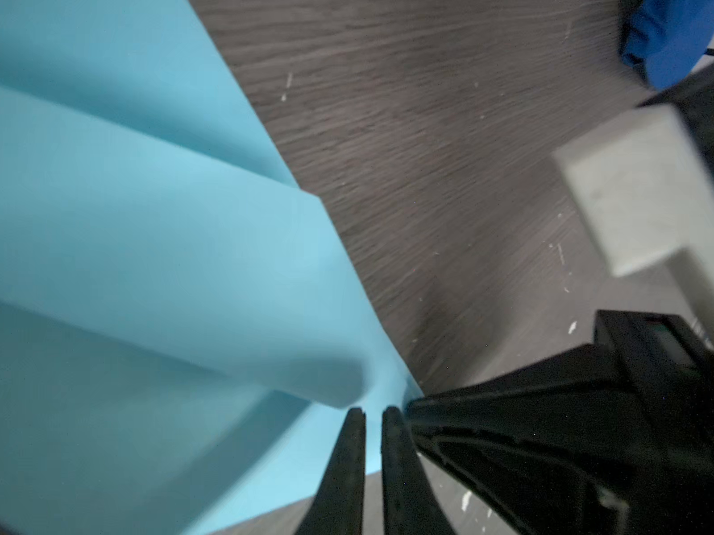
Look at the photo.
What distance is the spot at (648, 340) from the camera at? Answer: Roughly 10.1 cm.
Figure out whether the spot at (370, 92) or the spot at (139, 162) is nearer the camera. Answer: The spot at (139, 162).
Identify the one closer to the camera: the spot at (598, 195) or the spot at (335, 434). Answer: The spot at (598, 195).
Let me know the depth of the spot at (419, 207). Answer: Roughly 12.7 cm.
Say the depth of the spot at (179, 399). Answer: Roughly 8.0 cm.
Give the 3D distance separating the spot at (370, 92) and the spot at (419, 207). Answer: Roughly 4.7 cm.
